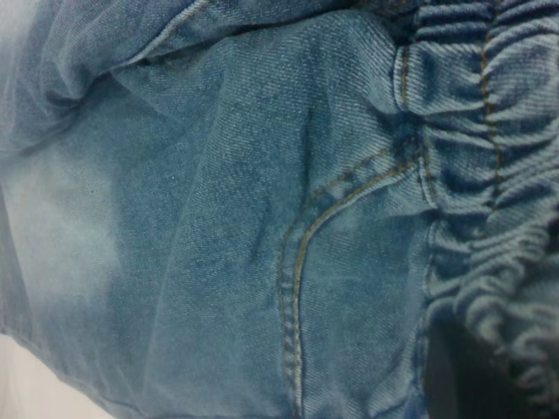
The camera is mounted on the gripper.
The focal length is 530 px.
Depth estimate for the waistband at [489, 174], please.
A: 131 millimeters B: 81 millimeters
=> A
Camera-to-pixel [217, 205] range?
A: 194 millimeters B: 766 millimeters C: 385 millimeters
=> A
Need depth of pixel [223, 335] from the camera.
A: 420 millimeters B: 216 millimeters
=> B
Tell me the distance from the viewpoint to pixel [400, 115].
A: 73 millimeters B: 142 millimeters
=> B
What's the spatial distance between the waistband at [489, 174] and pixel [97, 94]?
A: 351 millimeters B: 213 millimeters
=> B
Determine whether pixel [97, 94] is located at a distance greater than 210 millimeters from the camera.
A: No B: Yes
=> B
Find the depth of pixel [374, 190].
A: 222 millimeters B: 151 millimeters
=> B
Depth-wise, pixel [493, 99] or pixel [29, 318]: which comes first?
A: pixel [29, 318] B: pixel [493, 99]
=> B
